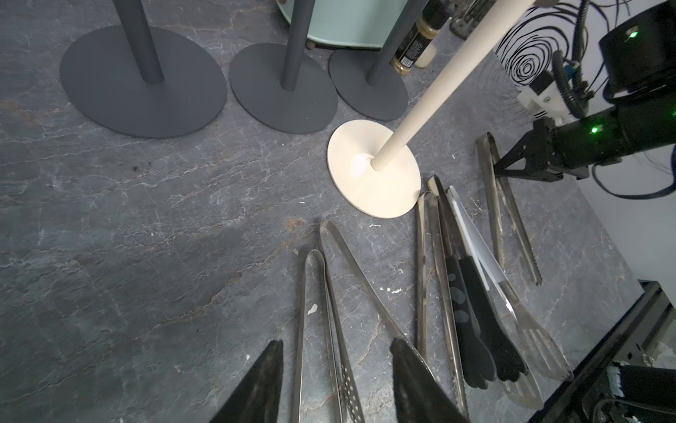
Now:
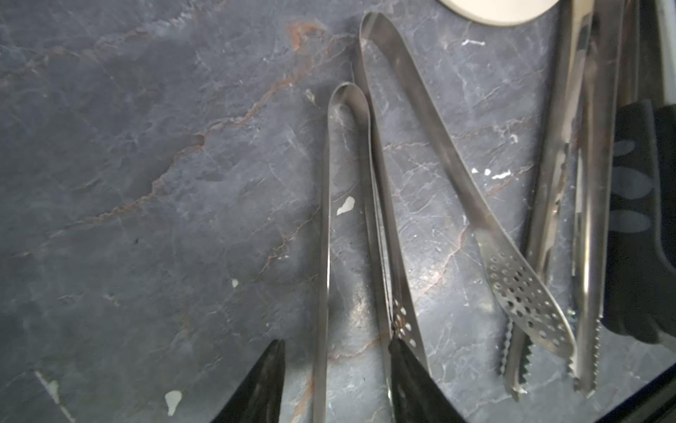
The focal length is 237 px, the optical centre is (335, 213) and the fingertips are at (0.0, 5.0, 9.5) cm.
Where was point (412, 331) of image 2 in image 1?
[353, 389]
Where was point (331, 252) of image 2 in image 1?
[304, 337]
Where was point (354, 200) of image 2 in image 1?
[317, 305]
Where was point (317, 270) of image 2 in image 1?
[295, 348]
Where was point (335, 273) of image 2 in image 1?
[305, 350]
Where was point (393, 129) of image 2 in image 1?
[337, 267]
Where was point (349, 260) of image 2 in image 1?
[314, 342]
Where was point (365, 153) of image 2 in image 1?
[323, 281]
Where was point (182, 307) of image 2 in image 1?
[216, 373]
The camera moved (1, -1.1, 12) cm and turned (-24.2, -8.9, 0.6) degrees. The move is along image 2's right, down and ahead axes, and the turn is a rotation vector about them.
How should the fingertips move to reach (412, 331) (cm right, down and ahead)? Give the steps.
Same point in image 1: (353, 389)
Lens distortion: small, but non-square pixels can throw off triangulation
Depth by eye: about 12.5 cm
Right of the camera: about 4.1 cm
Down from the camera: about 5.8 cm
Offset = (right, down, depth) - fingertips = (4.1, 5.8, 12.5) - (0.0, 5.0, 9.5) = (4.1, 0.8, 3.0) cm
Between the fingers? no
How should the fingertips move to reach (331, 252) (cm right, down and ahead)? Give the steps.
Same point in image 1: (304, 337)
Lens distortion: small, but non-square pixels can throw off triangulation
Depth by eye: about 12.1 cm
Right of the camera: about -0.2 cm
Down from the camera: about 1.8 cm
Offset = (right, down, depth) - fingertips = (-0.2, 1.8, 12.1) - (0.0, 5.0, 9.5) = (-0.2, -3.2, 2.6) cm
Between the fingers? no
